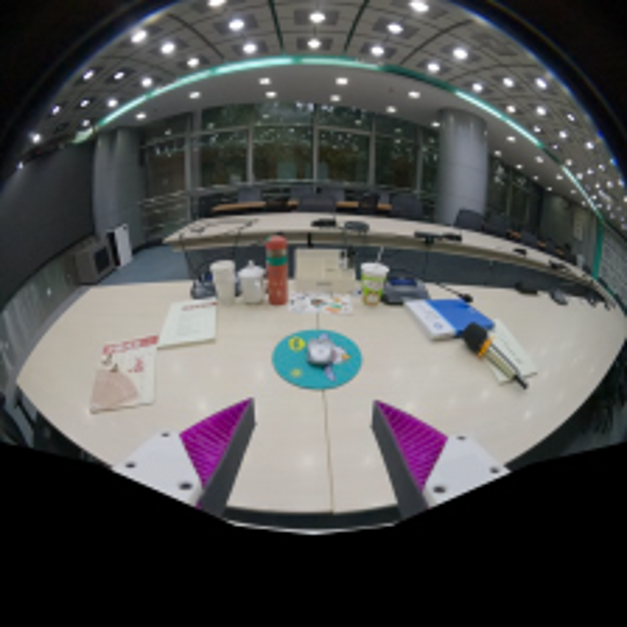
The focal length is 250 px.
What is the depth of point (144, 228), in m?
4.24
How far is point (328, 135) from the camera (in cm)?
432.3
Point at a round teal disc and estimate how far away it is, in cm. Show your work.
Location: (289, 362)
Edges: (272, 359), (359, 359)
Size in the image = 359 − 272 = 87 px
Physical size ≈ 21.3 cm
Depth = focal length × physical size / size in the image = 250 × 21.3 / 87 = 61.2 cm
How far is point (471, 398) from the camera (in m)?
0.46
